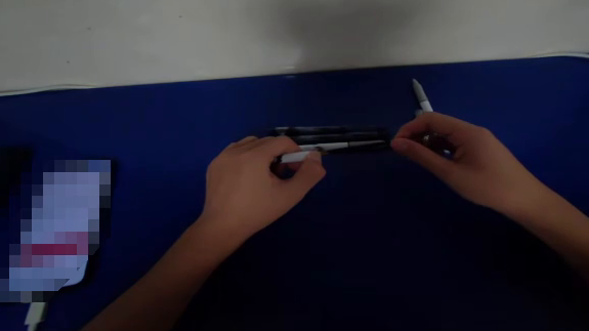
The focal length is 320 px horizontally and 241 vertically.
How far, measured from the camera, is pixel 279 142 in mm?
290

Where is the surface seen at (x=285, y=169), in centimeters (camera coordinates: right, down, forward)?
(-0.7, 0.2, 31.2)

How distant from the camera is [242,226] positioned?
0.282 m

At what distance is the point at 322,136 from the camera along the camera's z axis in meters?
0.368

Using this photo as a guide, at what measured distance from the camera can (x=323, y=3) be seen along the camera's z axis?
30.9 cm

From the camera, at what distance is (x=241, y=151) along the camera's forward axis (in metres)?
0.280

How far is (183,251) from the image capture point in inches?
11.33

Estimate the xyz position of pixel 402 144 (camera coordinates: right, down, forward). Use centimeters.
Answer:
(9.5, -2.5, 27.6)

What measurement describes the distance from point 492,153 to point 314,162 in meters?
0.144

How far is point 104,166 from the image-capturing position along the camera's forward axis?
1.305ft

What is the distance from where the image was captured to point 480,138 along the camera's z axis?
0.250 m

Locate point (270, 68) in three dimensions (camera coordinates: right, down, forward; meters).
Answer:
(-0.030, -0.164, 0.390)

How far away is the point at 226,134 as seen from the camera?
38.9 cm
